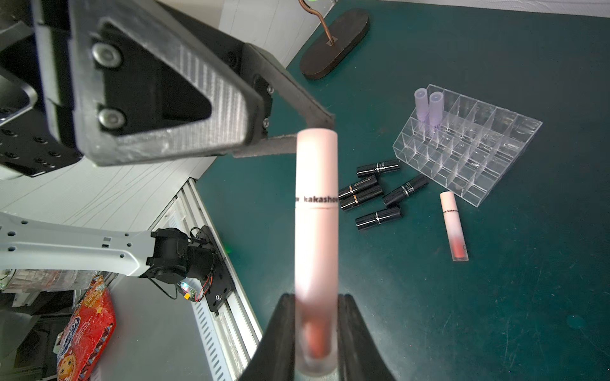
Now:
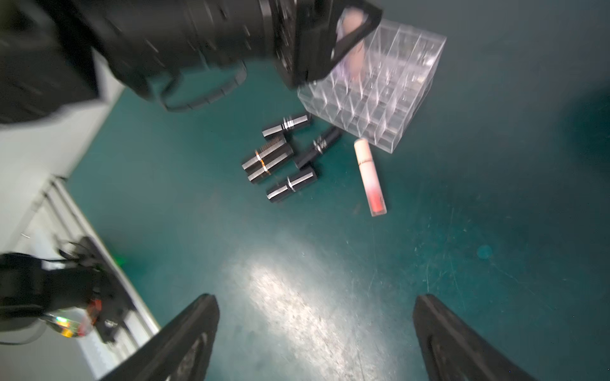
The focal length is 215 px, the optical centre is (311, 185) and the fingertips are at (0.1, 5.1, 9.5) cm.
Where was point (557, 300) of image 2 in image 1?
out of view
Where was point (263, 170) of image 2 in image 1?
[354, 202]
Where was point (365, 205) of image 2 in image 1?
[447, 249]
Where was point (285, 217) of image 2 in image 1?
[368, 245]
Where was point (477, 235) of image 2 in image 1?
[568, 303]
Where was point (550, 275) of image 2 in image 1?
out of view
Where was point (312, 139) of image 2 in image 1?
[401, 183]
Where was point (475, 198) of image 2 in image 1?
[567, 266]
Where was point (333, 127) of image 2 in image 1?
[421, 176]
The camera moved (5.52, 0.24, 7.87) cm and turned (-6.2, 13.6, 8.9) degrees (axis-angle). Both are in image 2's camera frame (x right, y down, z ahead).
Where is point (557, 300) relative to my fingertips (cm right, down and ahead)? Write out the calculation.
In image 1: out of view, so can't triangulate
Depth ≈ 20.3 cm
Right of the camera ≈ 23.4 cm
Down from the camera ≈ 10.3 cm
From the fingertips = (right, down, depth) − fingertips = (23.4, 10.3, 20.3) − (0.1, 5.1, 9.5) = (23.3, 5.2, 10.8) cm
Between the fingers? no
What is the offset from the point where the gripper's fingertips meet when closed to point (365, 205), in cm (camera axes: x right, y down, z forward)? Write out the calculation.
In image 1: (447, 249)
Lens distortion: small
Without the rotation = (447, 249) rotated by (6.2, -13.6, -8.9) degrees = (387, 204)
Parallax in x = 387 − 365 = 22 px
Pixels from centre = 387 − 311 = 76 px
Depth = (focal length × move right − pixels from centre × move ahead) / parallax = (215 × 5.52 − 76 × 7.87) / 22 = (1186.8 − 598.12) / 22 = 588.68 / 22 = 26.8 cm
Right of the camera ≈ 6.8 cm
Down from the camera ≈ 2.3 cm
From the fingertips = (right, down, depth) − fingertips = (6.8, 2.3, 26.8) − (0.1, 5.1, 9.5) = (6.7, -2.8, 17.3) cm
Between the fingers? no
